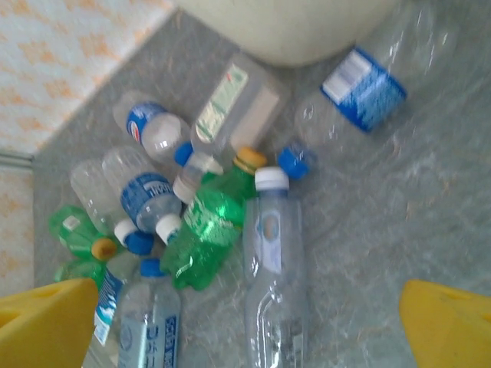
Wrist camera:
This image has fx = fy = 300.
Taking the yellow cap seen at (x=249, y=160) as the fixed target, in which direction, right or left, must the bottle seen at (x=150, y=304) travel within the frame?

right

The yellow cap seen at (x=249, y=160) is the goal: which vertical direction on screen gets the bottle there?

up

